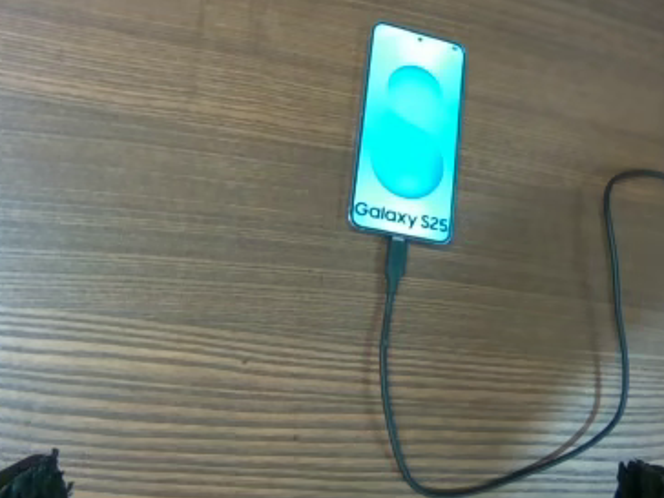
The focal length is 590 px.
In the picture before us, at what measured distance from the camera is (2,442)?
0.30 m

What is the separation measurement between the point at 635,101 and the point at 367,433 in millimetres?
337

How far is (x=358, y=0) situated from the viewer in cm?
41.4

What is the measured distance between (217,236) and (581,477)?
28.9 cm

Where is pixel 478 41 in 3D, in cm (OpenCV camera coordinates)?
(10.7, -15.1, 43.5)

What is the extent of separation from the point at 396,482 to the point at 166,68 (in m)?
0.29

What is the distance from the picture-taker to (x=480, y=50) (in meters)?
0.43

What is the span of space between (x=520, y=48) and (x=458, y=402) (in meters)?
0.27

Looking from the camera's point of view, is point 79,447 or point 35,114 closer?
point 79,447

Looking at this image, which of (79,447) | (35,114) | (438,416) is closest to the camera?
(79,447)

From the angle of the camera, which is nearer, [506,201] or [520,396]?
[520,396]

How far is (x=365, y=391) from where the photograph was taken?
0.36m

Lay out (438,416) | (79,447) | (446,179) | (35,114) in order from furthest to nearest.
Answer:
(446,179) → (438,416) → (35,114) → (79,447)

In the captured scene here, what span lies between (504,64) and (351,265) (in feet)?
0.64

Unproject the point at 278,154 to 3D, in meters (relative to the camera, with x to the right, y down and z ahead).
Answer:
(-0.033, -0.059, 0.375)

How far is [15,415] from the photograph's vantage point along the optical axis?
0.31m

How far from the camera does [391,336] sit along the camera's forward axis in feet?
1.21

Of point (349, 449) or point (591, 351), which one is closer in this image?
point (349, 449)

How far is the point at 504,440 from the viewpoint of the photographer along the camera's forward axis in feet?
1.24

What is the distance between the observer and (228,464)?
0.33 m

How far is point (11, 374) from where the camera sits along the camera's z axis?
1.017 ft

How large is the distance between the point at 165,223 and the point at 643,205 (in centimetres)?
35.0

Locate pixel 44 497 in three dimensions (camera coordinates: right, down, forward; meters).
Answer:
(-0.044, 0.038, 0.089)
